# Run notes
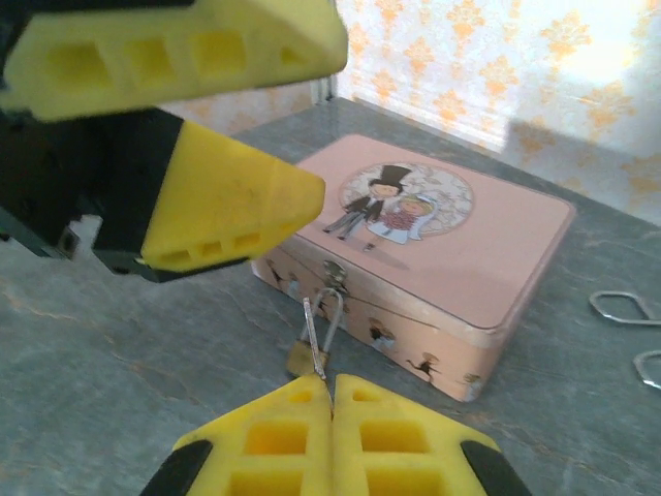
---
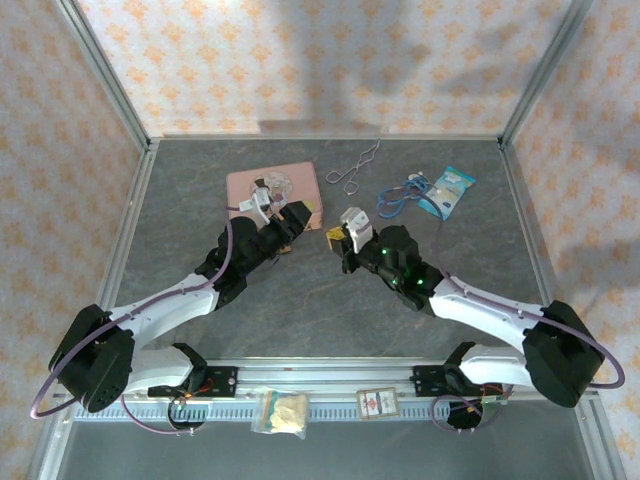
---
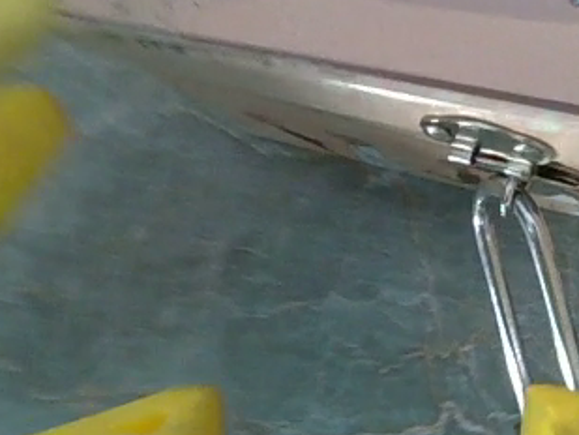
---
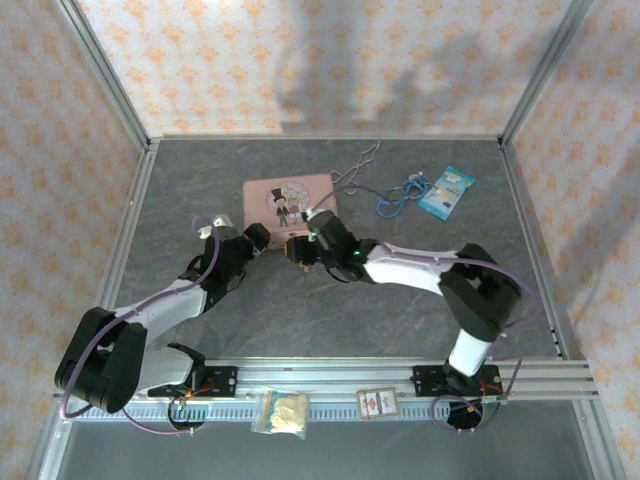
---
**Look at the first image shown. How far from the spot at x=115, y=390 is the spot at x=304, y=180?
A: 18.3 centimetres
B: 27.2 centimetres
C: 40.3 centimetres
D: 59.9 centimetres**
B

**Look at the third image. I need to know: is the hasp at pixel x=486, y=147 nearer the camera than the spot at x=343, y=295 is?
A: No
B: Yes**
B

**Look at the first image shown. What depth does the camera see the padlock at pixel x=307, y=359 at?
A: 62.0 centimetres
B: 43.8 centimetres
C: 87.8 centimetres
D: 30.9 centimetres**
D

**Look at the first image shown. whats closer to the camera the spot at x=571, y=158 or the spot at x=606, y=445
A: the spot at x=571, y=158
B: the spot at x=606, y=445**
B

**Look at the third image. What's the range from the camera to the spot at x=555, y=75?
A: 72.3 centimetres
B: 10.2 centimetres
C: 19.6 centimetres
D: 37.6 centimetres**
B

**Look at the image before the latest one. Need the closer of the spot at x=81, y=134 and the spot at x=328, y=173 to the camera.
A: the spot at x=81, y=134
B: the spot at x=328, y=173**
B

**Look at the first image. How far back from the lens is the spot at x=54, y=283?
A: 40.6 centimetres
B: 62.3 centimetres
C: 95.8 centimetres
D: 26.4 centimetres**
A

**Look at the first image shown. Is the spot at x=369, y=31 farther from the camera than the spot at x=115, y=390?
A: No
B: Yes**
B

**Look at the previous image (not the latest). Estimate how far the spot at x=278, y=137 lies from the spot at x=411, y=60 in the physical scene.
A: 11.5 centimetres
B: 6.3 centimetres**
A

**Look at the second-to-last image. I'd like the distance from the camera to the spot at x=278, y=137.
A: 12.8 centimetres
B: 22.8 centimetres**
B

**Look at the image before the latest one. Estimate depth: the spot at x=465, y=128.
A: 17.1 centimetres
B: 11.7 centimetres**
B

